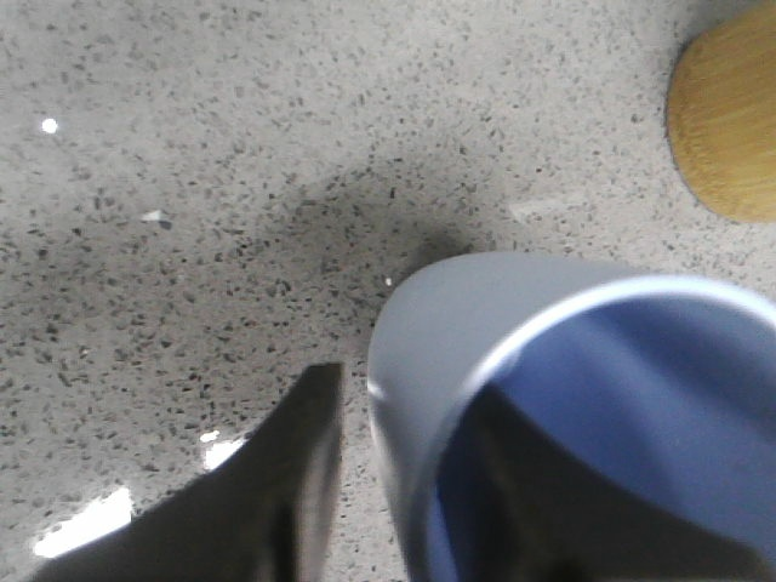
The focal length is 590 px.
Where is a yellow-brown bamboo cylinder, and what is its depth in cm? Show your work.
Position in the image: (723, 84)
Edge pixels: (721, 26), (721, 214)
Span in the image = 214 - 26 = 188 px
Actual span ≈ 6.8 cm
Depth = focal length * actual span / span in the image = 590 * 6.8 / 188 = 21.3 cm
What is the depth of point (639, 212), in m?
0.22
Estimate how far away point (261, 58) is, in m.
0.18
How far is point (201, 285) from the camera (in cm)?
17.5
